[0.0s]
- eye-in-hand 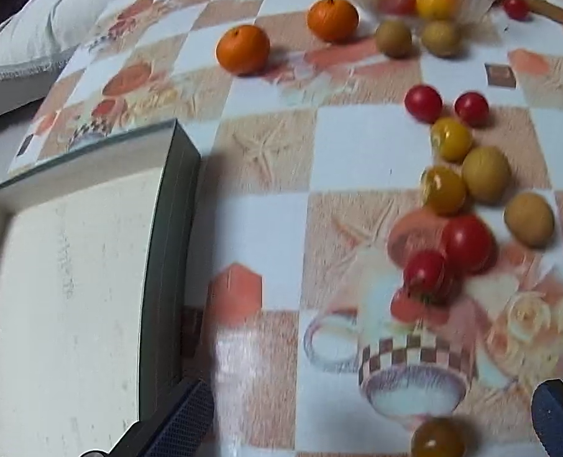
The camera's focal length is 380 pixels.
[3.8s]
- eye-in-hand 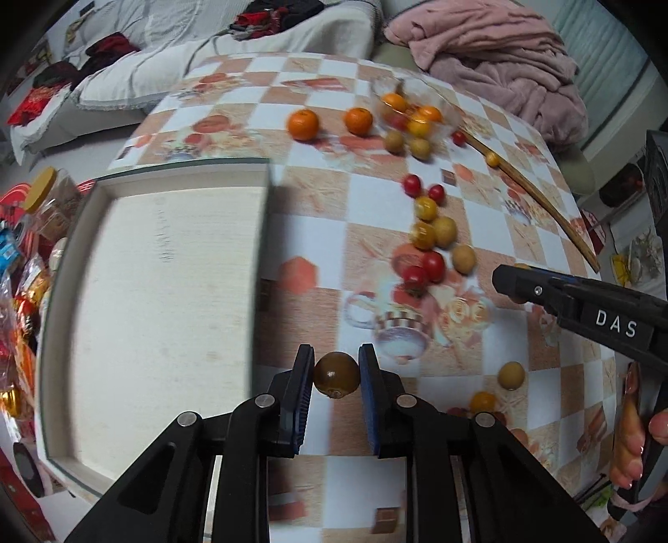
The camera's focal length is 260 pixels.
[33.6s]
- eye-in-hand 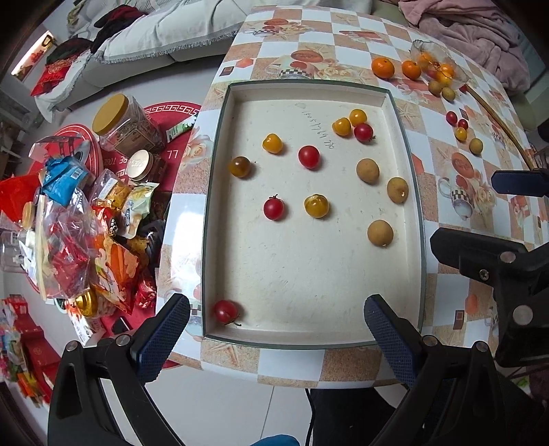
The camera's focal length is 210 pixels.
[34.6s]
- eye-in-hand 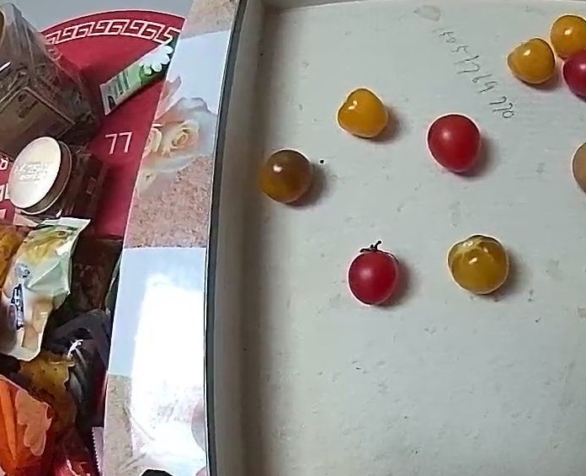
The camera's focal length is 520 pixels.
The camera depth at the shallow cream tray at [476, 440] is 18.5 centimeters.
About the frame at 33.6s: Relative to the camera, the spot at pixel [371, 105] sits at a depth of 23.3 centimeters.
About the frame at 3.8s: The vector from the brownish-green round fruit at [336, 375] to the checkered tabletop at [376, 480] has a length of 11.6 centimeters.
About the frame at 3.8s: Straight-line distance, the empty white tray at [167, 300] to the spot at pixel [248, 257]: 7.6 centimeters.
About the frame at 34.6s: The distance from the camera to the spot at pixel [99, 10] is 114.3 centimeters.
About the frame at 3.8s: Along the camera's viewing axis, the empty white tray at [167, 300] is 17.2 centimeters out.
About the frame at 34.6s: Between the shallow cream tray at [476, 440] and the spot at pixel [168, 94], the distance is 23.6 centimeters.
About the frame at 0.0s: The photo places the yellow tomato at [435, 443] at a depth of 11.7 centimeters.
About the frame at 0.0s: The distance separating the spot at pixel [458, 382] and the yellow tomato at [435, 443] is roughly 3.3 centimeters.
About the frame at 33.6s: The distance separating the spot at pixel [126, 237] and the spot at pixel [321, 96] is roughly 40.9 centimeters.
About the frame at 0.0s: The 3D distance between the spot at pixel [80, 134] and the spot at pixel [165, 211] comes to 18.3 centimeters.
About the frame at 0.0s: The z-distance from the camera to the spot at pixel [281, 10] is 30.7 centimeters.
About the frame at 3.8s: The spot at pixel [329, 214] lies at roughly 22.6 centimeters from the camera.
